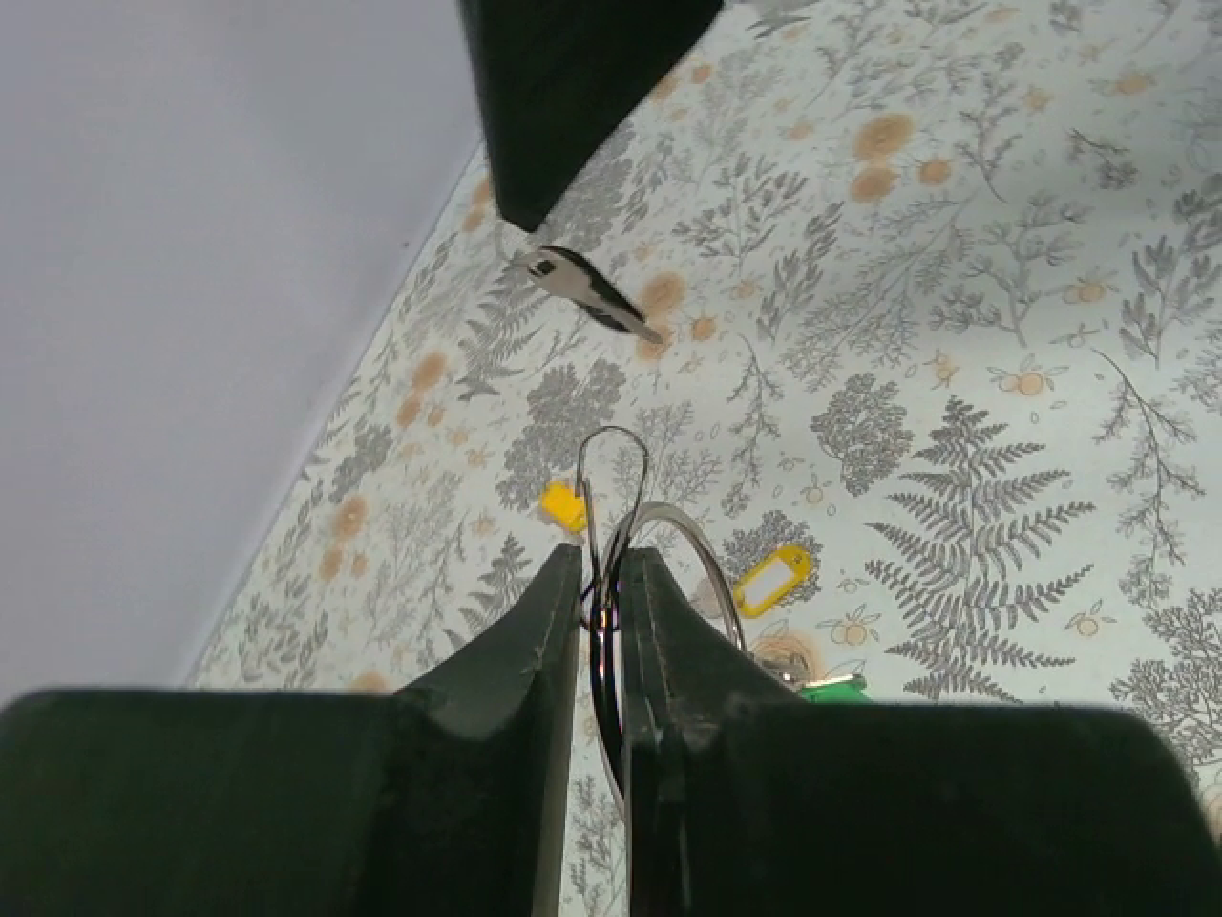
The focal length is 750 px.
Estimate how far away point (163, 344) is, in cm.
63.2
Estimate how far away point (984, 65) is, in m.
0.475
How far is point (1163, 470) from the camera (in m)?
0.327
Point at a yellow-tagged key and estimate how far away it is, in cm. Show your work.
Location: (778, 574)
Endpoints: (739, 606), (807, 551)
Span in pixels = √((807 − 739)² + (606 − 551)²) = 87 px
Actual span ≈ 4.8 cm
Depth = focal length × actual span / span in pixels = 750 × 4.8 / 87 = 41.4 cm
